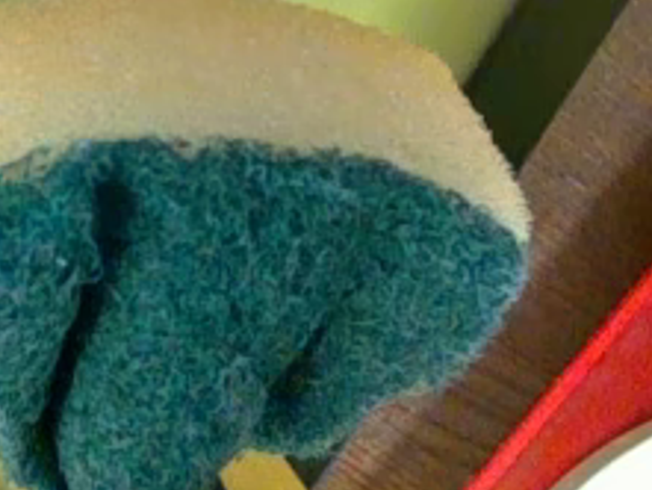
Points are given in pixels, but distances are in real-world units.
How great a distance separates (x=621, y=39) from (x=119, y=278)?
237 mm

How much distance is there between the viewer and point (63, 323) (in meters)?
0.067

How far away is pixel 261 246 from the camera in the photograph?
65 mm

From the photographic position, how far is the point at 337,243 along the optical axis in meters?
0.068

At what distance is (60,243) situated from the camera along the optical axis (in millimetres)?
62

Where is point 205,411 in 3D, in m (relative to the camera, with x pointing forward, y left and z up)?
(0.070, 0.009, -0.012)

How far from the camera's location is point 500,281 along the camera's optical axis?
75 millimetres

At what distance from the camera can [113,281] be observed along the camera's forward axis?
0.217 ft

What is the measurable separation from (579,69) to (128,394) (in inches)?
7.23

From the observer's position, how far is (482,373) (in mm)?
282

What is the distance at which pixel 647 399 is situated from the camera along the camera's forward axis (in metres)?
0.296

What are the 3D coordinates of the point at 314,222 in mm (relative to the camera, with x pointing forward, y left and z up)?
(66, 1, 2)

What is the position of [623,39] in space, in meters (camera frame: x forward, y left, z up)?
(0.276, -0.079, 0.056)

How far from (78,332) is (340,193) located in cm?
2.2

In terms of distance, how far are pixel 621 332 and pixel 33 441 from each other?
23.6cm

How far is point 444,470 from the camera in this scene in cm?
28.5

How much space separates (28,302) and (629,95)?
0.243m
